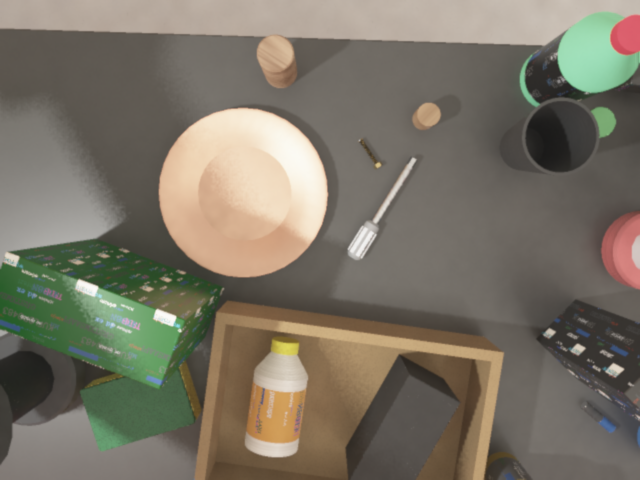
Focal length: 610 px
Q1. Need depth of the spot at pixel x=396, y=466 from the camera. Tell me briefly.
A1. I'd estimate 0.625 metres.

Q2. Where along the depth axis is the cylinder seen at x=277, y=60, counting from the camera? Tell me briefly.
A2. The depth is 0.604 metres.

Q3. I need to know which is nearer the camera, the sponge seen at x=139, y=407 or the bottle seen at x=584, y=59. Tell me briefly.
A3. I'd say the bottle.

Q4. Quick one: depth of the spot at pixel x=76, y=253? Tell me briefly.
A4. Around 0.592 metres.

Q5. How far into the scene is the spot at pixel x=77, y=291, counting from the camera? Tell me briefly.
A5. Roughly 0.504 metres from the viewpoint.

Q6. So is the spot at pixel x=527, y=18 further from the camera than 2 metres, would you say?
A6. nope

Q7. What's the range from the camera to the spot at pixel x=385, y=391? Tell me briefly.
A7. The camera is 0.674 metres from the spot at pixel x=385, y=391.

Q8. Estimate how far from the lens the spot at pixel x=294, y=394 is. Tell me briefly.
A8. Roughly 0.655 metres.

